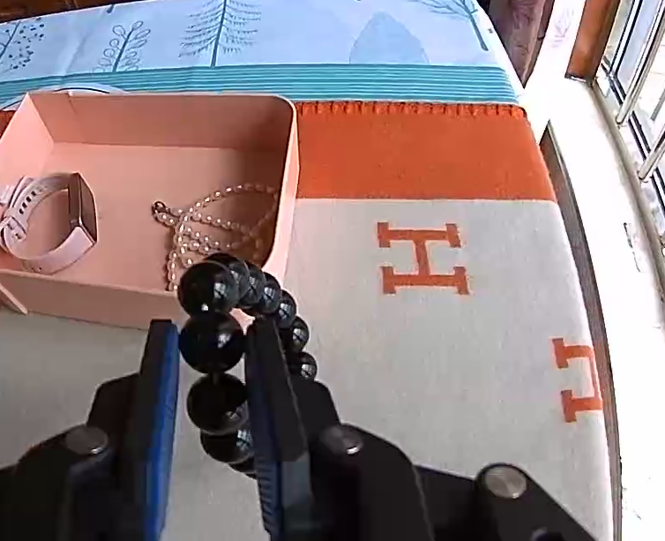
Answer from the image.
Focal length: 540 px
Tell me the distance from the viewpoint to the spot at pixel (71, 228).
Approximately 27.0 centimetres
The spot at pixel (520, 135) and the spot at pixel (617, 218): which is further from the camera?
The spot at pixel (617, 218)
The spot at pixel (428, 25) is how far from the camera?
Approximately 39.9 centimetres
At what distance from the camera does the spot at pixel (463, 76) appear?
Approximately 36.7 centimetres
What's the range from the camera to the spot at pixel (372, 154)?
Approximately 32.7 centimetres
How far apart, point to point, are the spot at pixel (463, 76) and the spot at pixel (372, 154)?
Approximately 10.7 centimetres
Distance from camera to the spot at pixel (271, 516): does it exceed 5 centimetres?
Yep
